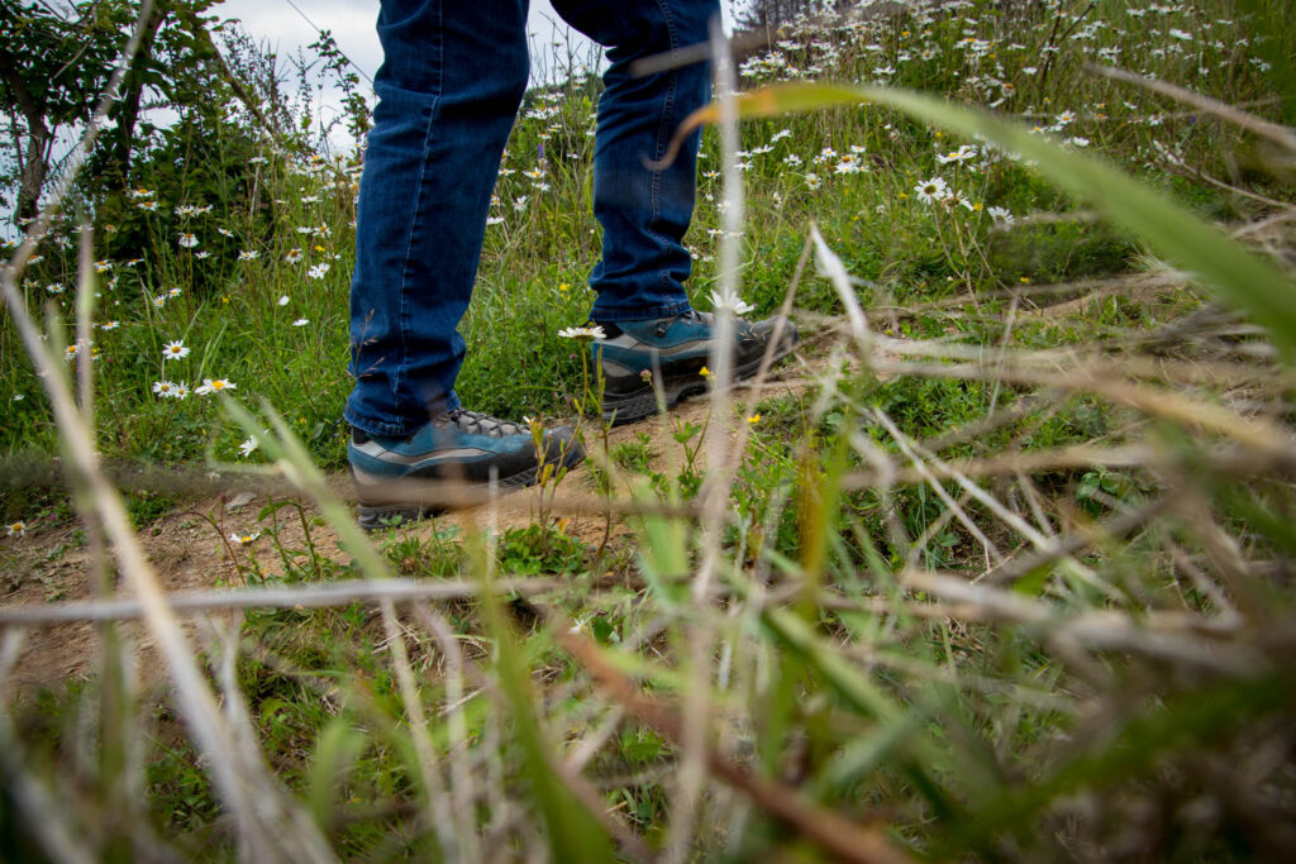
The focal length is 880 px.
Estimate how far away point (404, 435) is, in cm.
119.9
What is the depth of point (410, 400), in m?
1.18
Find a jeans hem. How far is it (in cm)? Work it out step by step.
Position in the image: (390, 426)
Edges: (342, 419), (460, 406)
Size in the image = sqrt((460 - 342)^2 + (419 - 406)^2) = 119 px
Real size: about 15.9 cm
Distance from the camera = focal length * real size / size in the image = 880 * 15.9 / 119 = 117.6 cm
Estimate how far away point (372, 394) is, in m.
1.18
